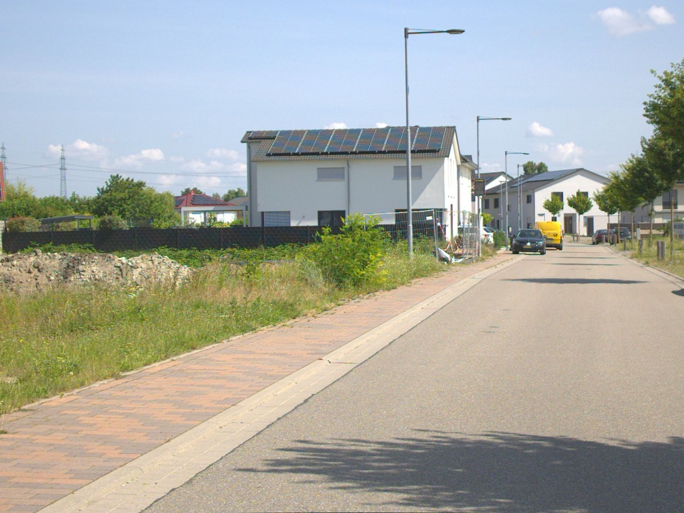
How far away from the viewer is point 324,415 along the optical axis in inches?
467

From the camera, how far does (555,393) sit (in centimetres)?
1341

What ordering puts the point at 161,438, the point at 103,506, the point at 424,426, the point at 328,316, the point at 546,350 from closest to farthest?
the point at 103,506 → the point at 161,438 → the point at 424,426 → the point at 546,350 → the point at 328,316

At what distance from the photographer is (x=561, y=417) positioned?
11751 mm

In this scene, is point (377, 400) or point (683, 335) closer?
point (377, 400)

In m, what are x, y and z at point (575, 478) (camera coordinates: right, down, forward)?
(1.44, 1.36, 9.06)

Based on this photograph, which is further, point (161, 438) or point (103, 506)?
point (161, 438)

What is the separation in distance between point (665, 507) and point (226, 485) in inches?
100

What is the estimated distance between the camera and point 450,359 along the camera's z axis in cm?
1655

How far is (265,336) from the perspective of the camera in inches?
759

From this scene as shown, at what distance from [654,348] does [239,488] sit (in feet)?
35.0

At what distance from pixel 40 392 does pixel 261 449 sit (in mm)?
3046

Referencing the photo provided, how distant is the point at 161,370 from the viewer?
1490 centimetres

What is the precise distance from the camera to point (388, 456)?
9.83m

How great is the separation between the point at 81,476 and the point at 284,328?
12.3 m

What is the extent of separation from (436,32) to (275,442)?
2894cm

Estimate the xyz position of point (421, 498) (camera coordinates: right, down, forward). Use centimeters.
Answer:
(45, 137, 837)

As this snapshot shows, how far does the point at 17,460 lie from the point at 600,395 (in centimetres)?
599

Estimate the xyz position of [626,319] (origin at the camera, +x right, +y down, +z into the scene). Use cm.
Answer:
(448, 99, 2307)

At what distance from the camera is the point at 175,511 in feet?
25.9

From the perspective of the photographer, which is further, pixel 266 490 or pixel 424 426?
pixel 424 426

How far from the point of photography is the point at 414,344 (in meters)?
18.4

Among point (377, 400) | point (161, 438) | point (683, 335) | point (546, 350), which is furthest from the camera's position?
point (683, 335)
